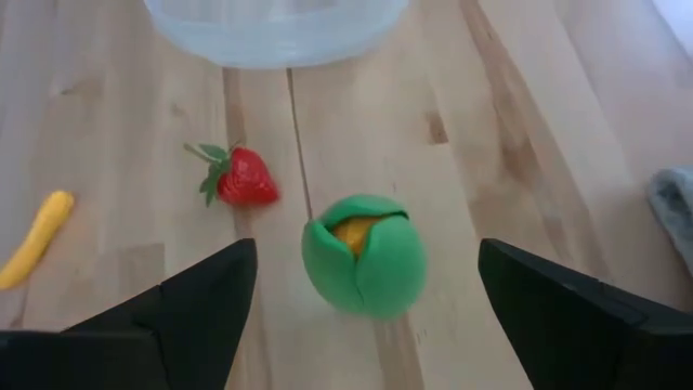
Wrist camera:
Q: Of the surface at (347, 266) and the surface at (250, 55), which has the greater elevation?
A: surface at (347, 266)
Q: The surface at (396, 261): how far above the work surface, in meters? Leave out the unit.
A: 0.077
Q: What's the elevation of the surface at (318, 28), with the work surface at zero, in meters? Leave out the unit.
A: 0.045
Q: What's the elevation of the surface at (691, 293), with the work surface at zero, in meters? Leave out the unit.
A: 0.000
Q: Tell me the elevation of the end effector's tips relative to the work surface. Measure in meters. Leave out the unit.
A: 0.082
